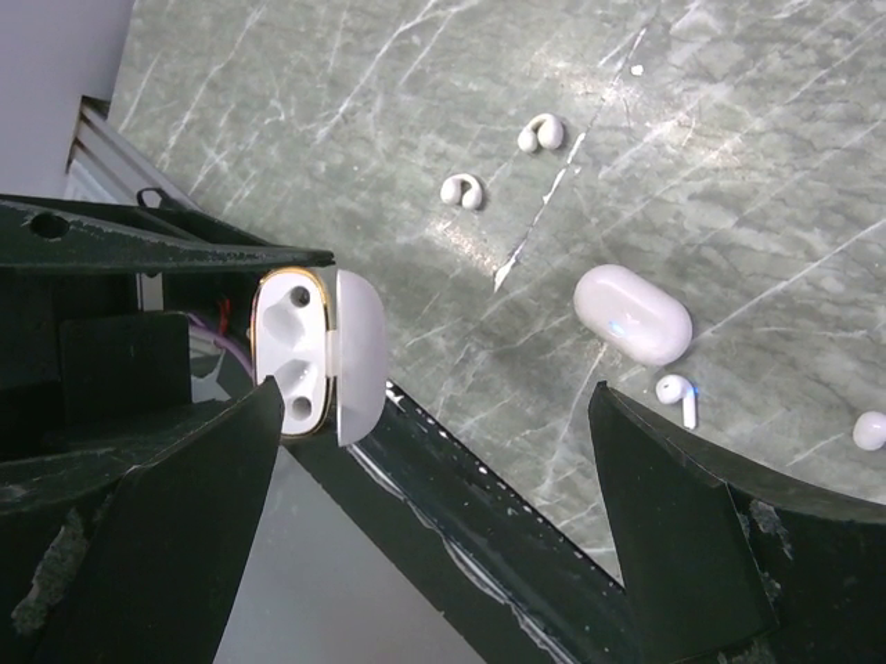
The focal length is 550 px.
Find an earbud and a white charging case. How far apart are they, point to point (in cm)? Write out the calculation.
Earbud: at (672, 388), depth ≈ 29.2 cm
White charging case: at (616, 303), depth ≈ 29.2 cm
Difference in the image plane ≈ 5.4 cm
Depth difference = 29.2 - 29.2 = 0.0 cm
Distance = √(difference in the image plane² + depth difference²) = √(5.4² + 0.0²) = 5.4 cm
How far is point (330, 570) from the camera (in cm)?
45.6
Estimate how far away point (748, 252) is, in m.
0.278
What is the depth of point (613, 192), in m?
0.312
